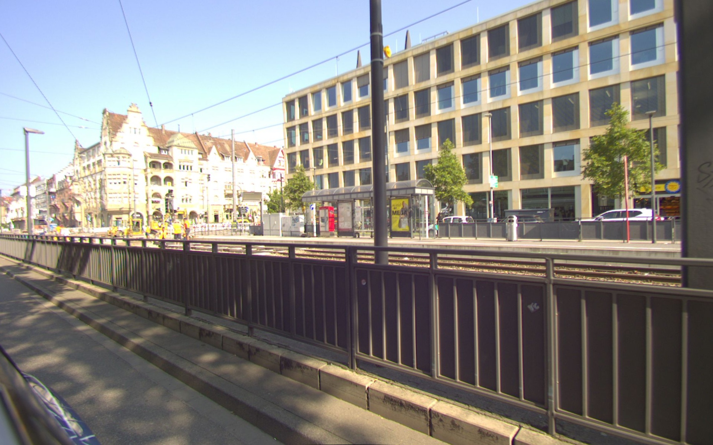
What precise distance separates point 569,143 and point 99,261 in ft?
111

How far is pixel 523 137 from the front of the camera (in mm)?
33340

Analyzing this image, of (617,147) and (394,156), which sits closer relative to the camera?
(617,147)

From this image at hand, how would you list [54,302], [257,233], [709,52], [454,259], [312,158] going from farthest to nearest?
[312,158]
[257,233]
[454,259]
[54,302]
[709,52]

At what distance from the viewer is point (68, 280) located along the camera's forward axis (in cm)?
847

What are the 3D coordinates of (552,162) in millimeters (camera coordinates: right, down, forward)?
(17180, -4914, 31661)

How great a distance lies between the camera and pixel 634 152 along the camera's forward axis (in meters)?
22.0

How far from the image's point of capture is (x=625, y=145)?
23.5 meters

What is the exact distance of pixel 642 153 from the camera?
72.5 feet

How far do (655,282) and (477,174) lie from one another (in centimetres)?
2950

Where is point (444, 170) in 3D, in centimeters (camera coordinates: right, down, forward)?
(765, -402, 3019)

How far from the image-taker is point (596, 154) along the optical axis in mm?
22668

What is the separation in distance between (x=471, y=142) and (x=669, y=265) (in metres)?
28.3

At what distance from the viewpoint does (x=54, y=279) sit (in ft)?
29.6

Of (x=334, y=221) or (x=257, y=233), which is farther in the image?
(x=257, y=233)

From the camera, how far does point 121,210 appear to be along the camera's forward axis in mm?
73361

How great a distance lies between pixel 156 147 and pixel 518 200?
7431cm

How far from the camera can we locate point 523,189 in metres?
33.3

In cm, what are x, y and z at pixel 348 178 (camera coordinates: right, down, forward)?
(-33, -532, 4710)

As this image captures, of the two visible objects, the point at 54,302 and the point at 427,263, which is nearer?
the point at 54,302

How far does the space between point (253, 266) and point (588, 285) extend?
7396 millimetres

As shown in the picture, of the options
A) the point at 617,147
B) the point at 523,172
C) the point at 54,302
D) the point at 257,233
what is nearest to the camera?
the point at 54,302

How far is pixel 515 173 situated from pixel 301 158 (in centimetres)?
2986
